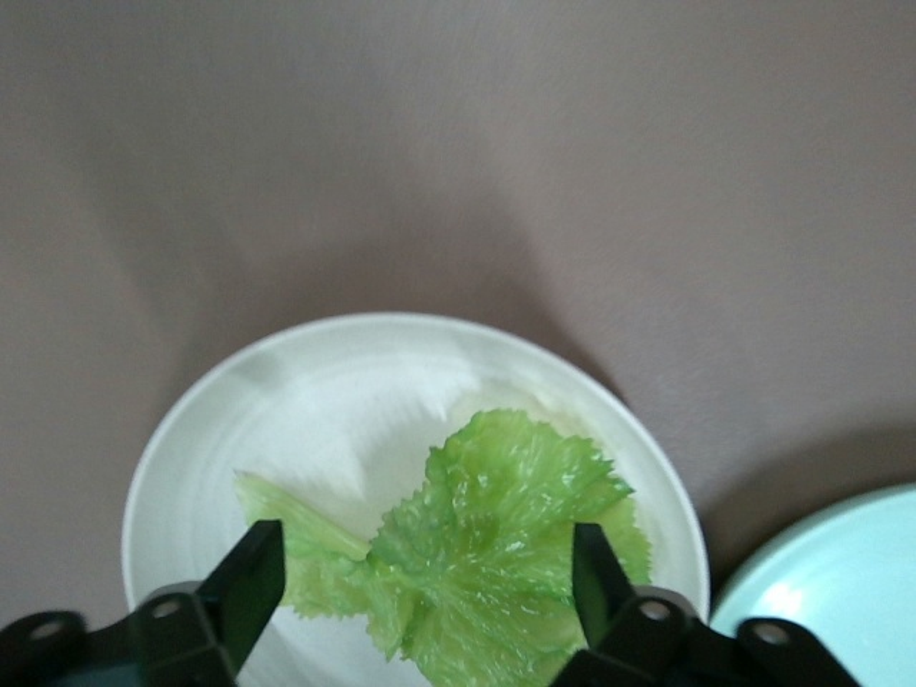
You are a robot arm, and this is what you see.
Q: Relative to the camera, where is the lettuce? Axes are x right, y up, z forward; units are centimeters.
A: [-0.1, -9.3, 21.9]
